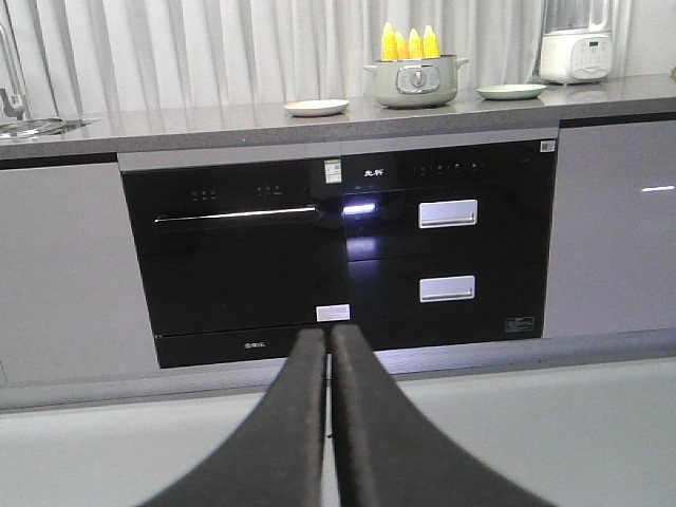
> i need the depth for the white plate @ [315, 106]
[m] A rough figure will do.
Roughly 1.6 metres
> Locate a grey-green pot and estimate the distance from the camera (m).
[417, 86], 1.4 metres
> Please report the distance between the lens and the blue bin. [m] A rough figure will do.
I don't see the blue bin anywhere in the frame.
